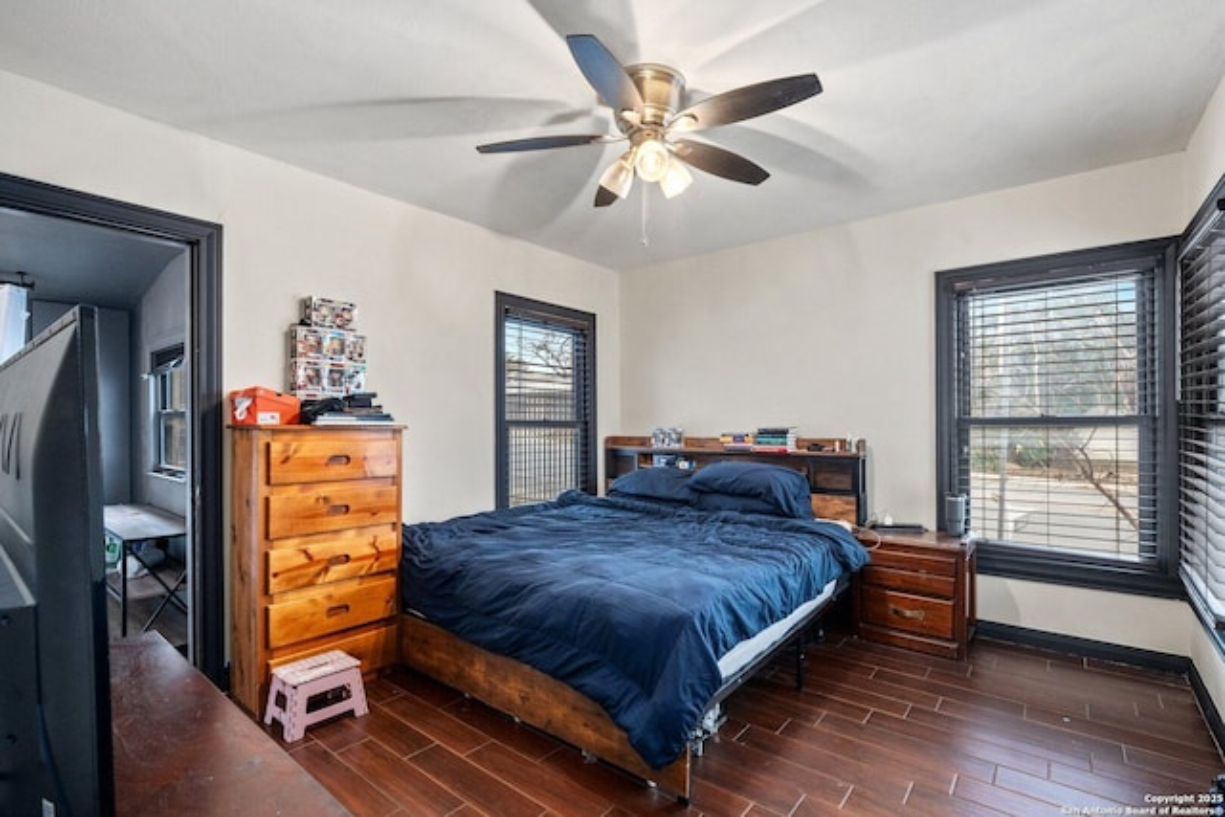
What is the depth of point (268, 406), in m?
2.811
